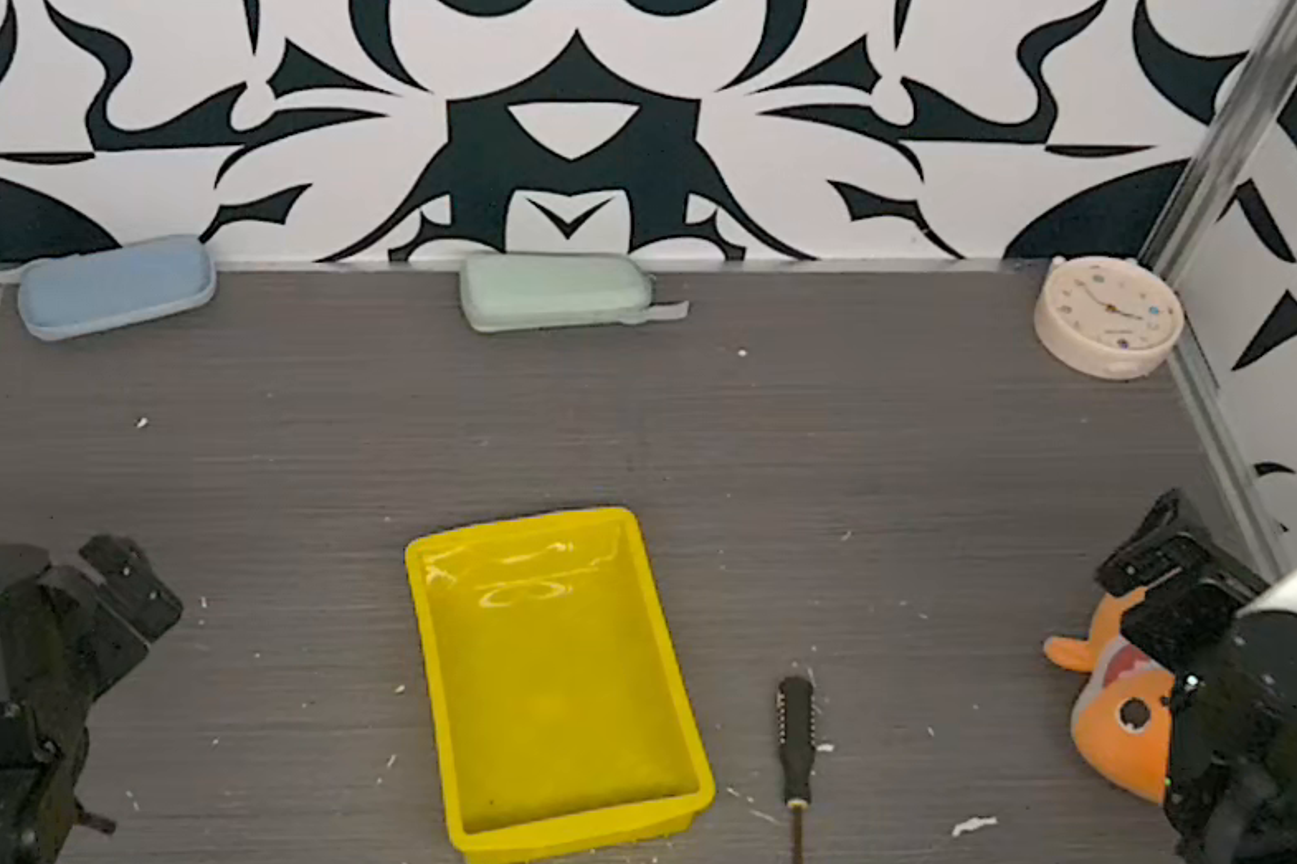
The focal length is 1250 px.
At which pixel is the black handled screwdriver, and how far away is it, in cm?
(793, 709), 92.3 cm
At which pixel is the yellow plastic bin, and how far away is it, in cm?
(560, 717), 93.0 cm
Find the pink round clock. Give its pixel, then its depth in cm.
(1106, 316), 116.5 cm
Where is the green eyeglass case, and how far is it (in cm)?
(498, 294), 117.1 cm
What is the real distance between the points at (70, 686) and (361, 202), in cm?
67.2
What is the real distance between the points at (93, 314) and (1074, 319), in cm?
91.4
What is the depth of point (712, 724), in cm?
93.5
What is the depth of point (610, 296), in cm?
118.2
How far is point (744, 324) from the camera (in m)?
1.188
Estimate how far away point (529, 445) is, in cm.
110.2
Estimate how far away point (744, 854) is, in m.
0.877
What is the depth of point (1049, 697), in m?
0.943
